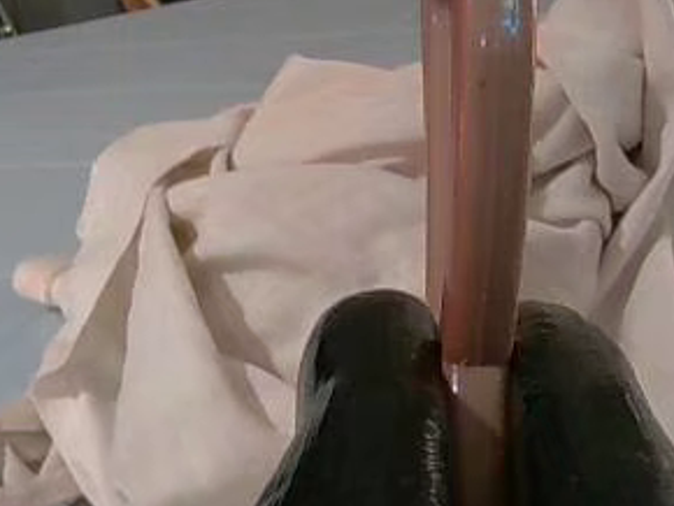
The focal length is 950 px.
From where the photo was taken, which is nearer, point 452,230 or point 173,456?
point 452,230

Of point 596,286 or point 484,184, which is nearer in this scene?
point 484,184

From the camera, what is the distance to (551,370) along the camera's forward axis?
78mm

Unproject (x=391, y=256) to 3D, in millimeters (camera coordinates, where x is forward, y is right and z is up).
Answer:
(207, 12, -1)

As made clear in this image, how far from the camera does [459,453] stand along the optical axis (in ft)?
0.255

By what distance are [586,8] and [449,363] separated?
153mm

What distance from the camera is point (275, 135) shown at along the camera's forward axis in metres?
0.236

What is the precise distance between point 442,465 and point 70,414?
0.188 meters

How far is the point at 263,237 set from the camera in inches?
8.32

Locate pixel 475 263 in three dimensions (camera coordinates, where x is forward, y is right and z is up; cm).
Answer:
(8.0, 1.2, -0.1)

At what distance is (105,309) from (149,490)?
0.073 m

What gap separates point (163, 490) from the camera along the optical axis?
0.610ft

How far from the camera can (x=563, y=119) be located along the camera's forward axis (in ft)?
0.699

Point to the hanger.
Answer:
(477,12)

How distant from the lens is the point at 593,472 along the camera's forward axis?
0.066 meters

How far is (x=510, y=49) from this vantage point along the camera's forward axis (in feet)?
0.256

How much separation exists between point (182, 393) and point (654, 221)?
0.369 feet

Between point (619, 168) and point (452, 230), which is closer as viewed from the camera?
point (452, 230)
